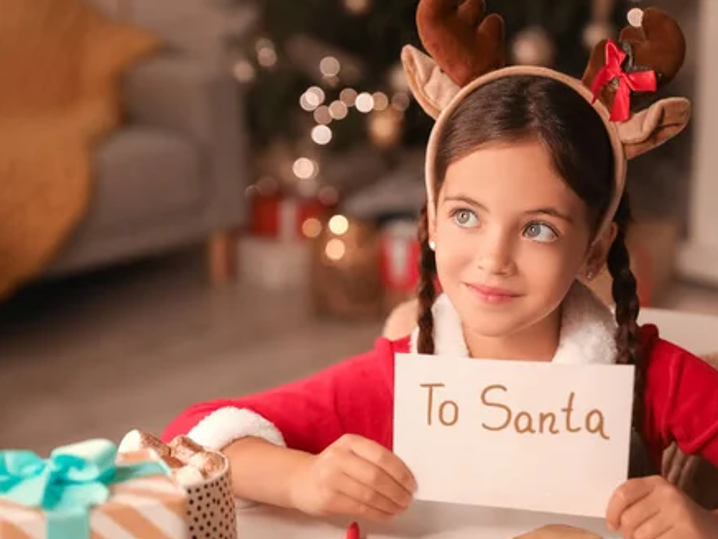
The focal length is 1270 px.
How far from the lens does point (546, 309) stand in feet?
3.16

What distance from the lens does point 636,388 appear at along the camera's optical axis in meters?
1.04

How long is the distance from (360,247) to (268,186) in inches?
23.4

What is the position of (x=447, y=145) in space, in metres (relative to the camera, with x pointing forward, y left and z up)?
(0.97, -0.07, 0.09)

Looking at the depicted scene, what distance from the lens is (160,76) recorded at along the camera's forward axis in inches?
139

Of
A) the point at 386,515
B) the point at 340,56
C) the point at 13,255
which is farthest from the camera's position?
the point at 340,56

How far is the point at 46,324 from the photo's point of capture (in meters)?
3.31

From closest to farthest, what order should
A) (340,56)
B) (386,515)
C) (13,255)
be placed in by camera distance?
(386,515), (13,255), (340,56)

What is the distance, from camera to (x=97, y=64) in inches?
140

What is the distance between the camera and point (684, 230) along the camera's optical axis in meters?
3.87

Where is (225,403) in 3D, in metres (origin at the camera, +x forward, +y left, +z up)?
(1.07, 0.11, -0.11)

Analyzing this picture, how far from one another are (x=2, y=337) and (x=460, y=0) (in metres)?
2.48

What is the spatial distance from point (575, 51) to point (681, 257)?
0.68 metres

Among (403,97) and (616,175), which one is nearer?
(616,175)

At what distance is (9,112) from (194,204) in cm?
61

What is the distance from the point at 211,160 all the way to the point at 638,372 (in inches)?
102

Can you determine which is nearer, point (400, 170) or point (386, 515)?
point (386, 515)

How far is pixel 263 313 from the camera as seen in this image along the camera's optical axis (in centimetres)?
339

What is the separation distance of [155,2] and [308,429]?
3202 mm

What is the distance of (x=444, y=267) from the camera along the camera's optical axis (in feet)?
3.18

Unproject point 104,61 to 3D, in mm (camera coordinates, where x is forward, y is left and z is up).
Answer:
(3545, 711, 580)

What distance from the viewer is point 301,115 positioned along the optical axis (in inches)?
139

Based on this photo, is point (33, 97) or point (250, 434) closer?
point (250, 434)
